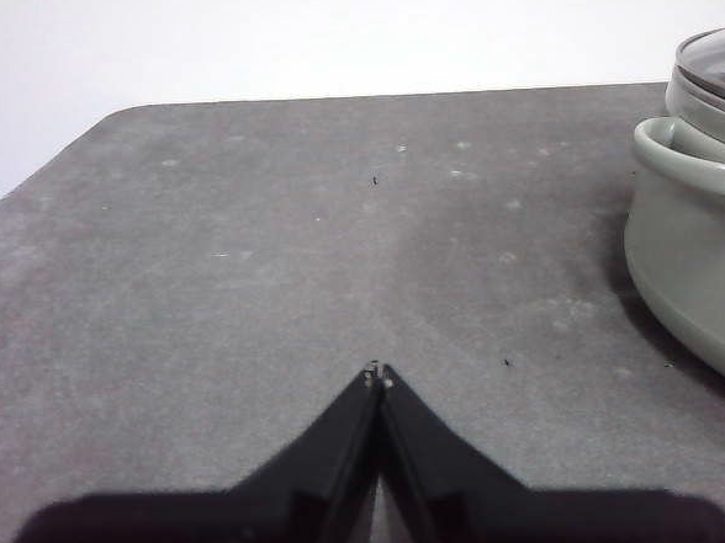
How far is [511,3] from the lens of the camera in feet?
2.25

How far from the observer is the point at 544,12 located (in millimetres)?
693

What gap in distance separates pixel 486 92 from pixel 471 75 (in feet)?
0.11

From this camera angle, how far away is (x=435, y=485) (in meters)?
0.08

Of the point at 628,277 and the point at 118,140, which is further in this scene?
the point at 118,140

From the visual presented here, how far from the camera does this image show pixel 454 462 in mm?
85

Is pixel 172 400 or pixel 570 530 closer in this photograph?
pixel 570 530

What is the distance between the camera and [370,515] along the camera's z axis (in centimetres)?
13.2

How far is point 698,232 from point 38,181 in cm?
56.3

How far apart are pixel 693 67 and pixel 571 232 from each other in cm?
15.1

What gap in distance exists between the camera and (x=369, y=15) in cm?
70.0

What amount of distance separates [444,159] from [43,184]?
38.9 cm

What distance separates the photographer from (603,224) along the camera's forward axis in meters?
0.42

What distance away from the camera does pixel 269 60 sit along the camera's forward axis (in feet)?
2.41

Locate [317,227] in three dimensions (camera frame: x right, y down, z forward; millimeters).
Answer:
(-36, -35, 445)

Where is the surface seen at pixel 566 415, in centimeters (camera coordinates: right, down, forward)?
(9.9, 7.0, 27.0)

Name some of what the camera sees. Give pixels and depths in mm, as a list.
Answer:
- steamer (702, 270): 256 mm

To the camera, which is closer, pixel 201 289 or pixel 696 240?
pixel 696 240
